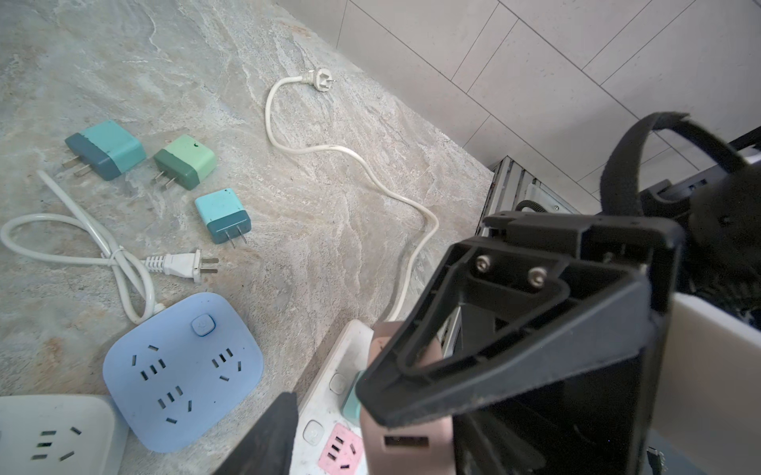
Question: The blue cube socket at column 226, row 218 is to the right of the end effector, true? Return a boolean.
Answer: False

Question: To line the hand up with the white power strip at column 62, row 432, how far left or right, and how far up or down (m)? Number only. Use signs: + is right and down.
Answer: (-0.209, +0.097)

Question: The teal plug at column 104, row 145 - up or down from the tool axis in the wrist image?
Answer: up

Question: Teleop check — nudging the hand 0.027 m forward, would it still be short of the white power strip at column 62, row 432? Return a boolean.
Answer: True

Question: Find the left/right offset of the teal plug at column 104, row 145 relative to the tips of the gripper. In m, please. Number only. Positive means right.
Answer: -0.259

Question: Project the fingertip-to-blue cube socket at column 226, row 218 vector onto the approach axis: how long is it (m)? Number only.
Answer: 0.206

Question: Along the gripper's pointing direction, how far is the fingertip plane from the teal plug at column 104, row 145 (m)? Number only.
Answer: 0.223

